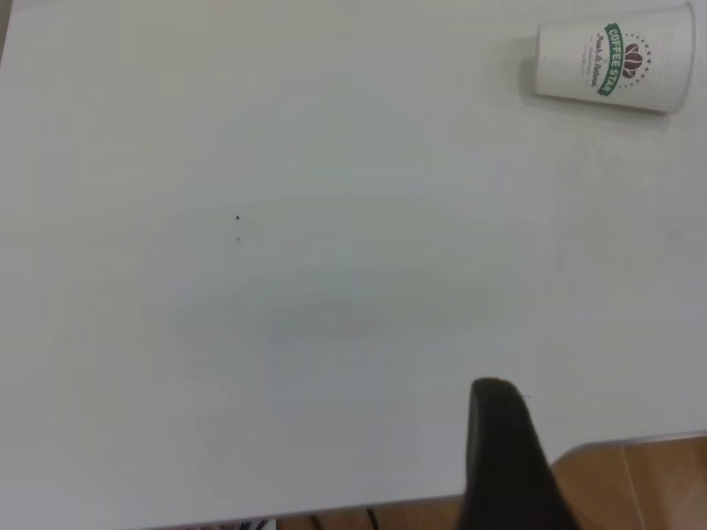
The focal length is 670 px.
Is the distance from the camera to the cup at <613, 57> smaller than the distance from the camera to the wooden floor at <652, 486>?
Yep

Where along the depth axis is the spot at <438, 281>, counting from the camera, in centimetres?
52.8 cm

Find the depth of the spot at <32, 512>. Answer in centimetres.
46.0 cm

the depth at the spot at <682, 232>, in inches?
21.3 in

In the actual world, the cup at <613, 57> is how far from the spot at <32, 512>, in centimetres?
53.6 cm

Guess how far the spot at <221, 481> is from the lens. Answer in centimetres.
46.6 cm

